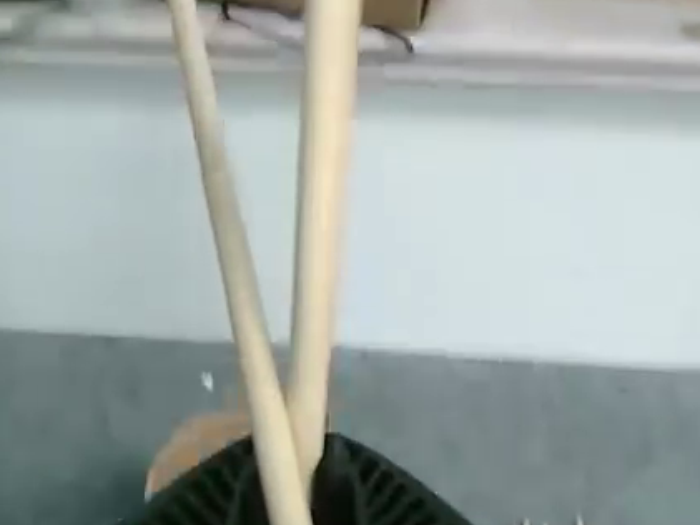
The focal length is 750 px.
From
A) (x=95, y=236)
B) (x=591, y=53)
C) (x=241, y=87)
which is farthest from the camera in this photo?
(x=95, y=236)

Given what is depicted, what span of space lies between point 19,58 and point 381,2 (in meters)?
0.21

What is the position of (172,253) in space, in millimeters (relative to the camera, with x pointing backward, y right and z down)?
(-550, -130, -7)

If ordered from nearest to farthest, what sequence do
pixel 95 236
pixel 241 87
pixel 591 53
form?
pixel 591 53 < pixel 241 87 < pixel 95 236

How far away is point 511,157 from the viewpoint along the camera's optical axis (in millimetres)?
480

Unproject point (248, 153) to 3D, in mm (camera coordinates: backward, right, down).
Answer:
(-497, -67, -71)

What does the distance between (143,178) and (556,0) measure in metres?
0.28

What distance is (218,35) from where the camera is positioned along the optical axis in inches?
16.71

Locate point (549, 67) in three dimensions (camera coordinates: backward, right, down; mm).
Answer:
(-414, 108, -105)

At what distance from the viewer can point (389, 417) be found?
526 millimetres

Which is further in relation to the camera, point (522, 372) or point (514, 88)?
point (522, 372)

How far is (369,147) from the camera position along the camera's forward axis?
1.589 feet

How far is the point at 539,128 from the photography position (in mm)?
467

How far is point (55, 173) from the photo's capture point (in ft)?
1.70

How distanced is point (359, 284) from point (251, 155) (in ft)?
0.41

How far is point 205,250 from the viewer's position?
54.7cm

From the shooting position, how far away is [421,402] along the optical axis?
53.7cm

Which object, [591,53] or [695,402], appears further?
[695,402]

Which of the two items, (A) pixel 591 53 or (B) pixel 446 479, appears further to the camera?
(B) pixel 446 479

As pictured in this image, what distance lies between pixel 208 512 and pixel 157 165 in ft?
1.42

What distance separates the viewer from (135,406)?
1.771ft

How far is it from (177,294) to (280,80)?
7.77 inches

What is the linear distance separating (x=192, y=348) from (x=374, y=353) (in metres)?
0.14
